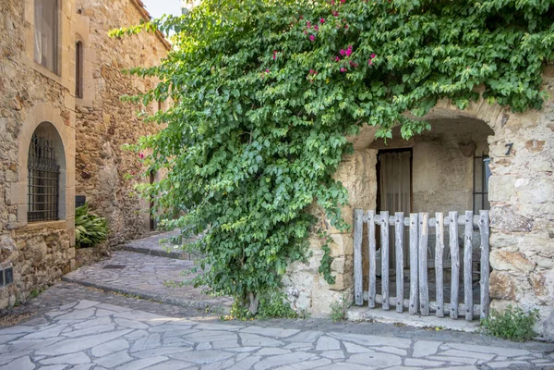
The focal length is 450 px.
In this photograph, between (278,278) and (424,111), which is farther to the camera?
(278,278)

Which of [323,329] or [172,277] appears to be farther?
[172,277]

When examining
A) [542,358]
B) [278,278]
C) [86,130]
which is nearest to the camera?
[542,358]

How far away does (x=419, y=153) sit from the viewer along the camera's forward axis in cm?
675

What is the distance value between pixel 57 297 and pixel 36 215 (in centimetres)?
141

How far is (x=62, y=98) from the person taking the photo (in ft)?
24.0

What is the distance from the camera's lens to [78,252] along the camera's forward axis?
8.32 metres

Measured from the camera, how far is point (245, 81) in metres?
4.62

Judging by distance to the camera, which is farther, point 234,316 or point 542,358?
point 234,316

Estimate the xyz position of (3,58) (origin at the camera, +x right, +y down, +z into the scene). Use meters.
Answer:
(-3.45, -1.59, 5.67)

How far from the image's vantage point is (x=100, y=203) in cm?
998

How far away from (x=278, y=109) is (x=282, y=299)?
2069mm

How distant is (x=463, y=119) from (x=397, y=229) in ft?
6.80

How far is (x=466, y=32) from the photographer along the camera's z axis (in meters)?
3.94

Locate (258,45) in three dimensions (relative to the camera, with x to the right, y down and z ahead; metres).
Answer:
(-0.19, -1.48, 4.81)

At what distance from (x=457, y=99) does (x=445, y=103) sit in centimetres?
13

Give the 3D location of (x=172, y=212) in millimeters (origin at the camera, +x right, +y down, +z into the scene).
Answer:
(-1231, 320, 5289)

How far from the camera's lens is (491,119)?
4086 mm

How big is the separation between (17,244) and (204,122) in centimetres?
337

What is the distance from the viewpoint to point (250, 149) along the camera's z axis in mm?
4797

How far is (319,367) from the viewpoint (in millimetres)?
3461

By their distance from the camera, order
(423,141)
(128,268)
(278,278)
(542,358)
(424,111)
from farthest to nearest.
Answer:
(128,268), (423,141), (278,278), (424,111), (542,358)

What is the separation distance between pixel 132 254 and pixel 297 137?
6300 mm
